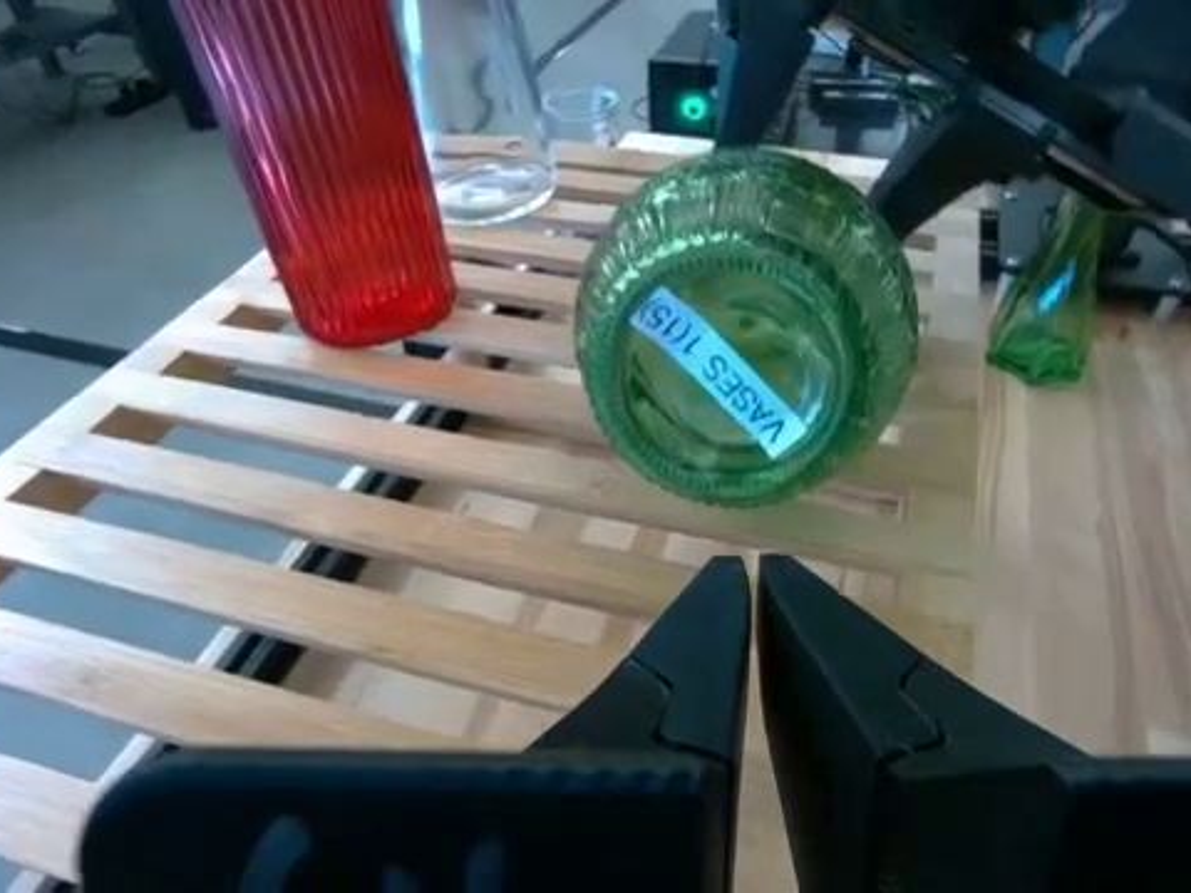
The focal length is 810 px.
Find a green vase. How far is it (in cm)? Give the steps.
Location: (1040, 333)
Edge pixels: (1017, 280), (1094, 297)
Apparent size = √((1094 − 1017)² + (297 − 280)²) = 79 px
Physical size ≈ 4.7 cm
Distance = focal length × physical size ÷ apparent size = 810 × 4.7 ÷ 79 = 48.2 cm
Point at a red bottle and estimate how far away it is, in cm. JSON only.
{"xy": [296, 58], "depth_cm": 19.8}
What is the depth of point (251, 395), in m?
0.231
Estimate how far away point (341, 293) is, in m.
0.238
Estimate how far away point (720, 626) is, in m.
0.081
